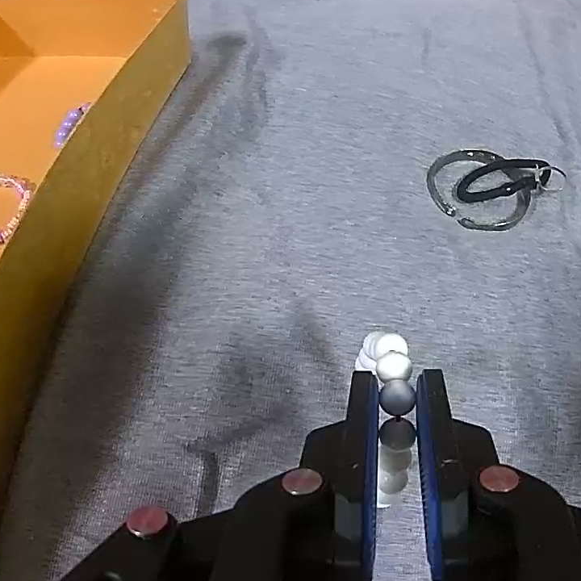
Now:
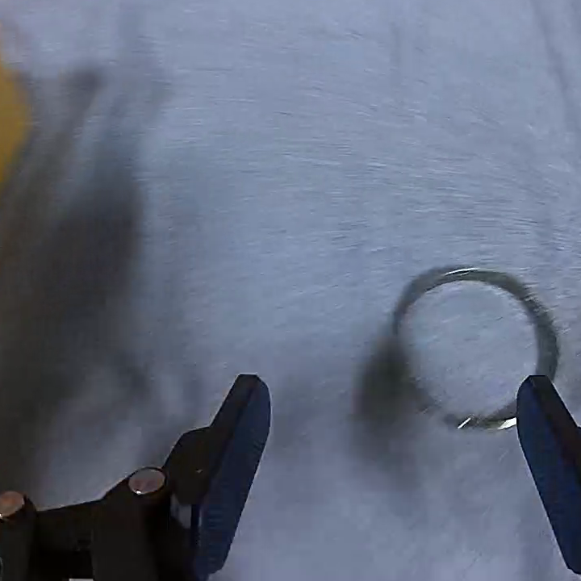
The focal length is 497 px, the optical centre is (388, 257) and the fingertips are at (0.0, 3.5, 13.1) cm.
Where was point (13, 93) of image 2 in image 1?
[185, 39]
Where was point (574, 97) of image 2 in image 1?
[545, 80]
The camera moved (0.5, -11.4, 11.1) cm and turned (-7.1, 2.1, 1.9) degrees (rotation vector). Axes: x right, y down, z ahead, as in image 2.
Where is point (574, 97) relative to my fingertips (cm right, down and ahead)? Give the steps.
In image 1: (545, 80)
Lens distortion: too large to triangulate
Depth by eye ≈ 27.5 cm
Right of the camera ≈ 11.3 cm
Down from the camera ≈ -9.7 cm
From the fingertips = (right, down, depth) - fingertips = (11.3, -9.7, 27.5) - (0.0, 3.5, 13.1) = (11.3, -13.2, 14.4) cm
Between the fingers? no
